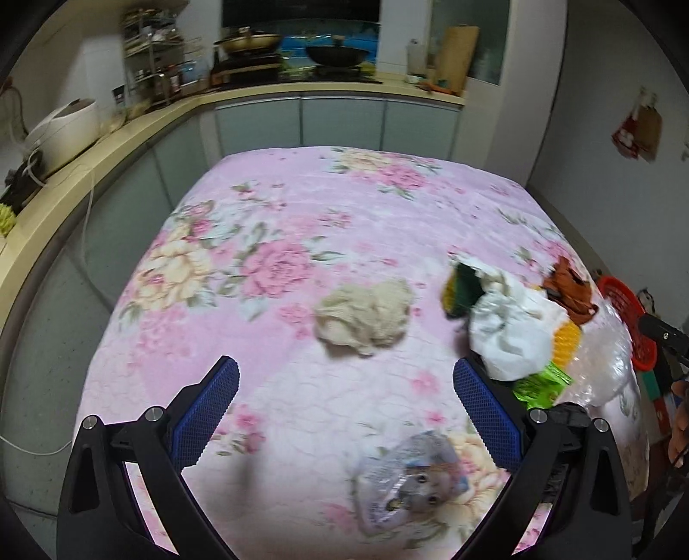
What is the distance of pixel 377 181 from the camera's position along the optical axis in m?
0.39

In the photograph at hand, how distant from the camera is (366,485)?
124mm

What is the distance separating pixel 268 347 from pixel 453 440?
0.16m

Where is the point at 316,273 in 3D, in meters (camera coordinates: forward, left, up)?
(0.264, 0.027, 0.013)

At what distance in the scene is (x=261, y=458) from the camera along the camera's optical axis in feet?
0.49

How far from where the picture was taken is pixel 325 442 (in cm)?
16.0

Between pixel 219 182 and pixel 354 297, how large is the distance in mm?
325

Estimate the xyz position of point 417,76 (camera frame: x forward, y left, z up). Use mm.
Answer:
(1168, -435, 1247)

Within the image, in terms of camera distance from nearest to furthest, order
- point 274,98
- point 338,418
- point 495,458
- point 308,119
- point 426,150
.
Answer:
point 495,458 < point 338,418 < point 274,98 < point 308,119 < point 426,150

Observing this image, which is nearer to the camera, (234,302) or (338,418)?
(338,418)

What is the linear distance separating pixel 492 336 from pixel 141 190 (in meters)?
0.77

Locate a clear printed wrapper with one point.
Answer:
(405,483)

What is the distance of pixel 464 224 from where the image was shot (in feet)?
1.11

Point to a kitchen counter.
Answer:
(108, 142)

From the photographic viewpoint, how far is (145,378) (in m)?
0.17

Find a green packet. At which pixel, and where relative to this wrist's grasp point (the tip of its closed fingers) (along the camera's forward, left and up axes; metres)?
(543, 386), offset (0.033, -0.167, -0.049)

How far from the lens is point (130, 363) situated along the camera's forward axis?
7.02 inches

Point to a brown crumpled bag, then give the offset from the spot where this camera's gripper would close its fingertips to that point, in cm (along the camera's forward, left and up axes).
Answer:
[569, 291], offset (8.6, -25.1, 2.9)

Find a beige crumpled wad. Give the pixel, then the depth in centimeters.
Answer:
(366, 317), 18.9 centimeters

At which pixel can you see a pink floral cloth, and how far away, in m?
(345, 207), 0.342 m

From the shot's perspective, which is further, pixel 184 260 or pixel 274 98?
pixel 274 98

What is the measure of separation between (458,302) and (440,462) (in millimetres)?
141

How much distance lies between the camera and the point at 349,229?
0.31m
